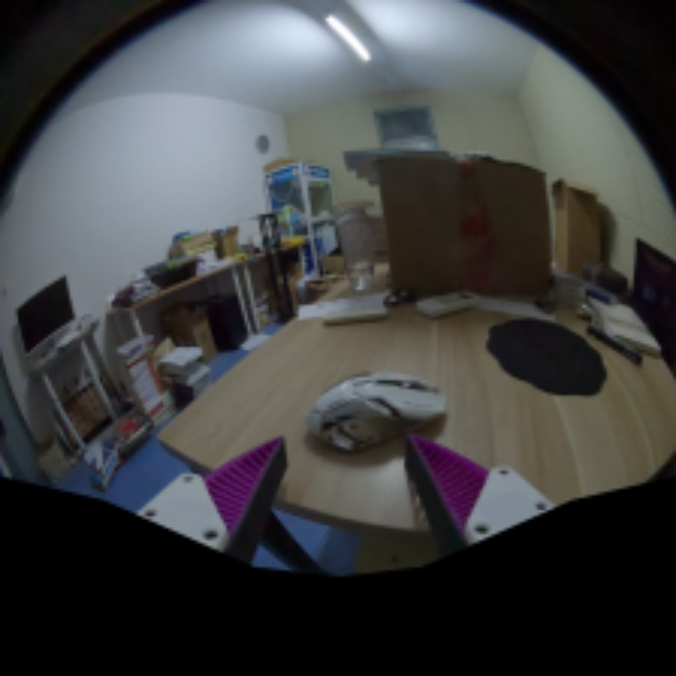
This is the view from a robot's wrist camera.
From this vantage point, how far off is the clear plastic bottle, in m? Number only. 0.633
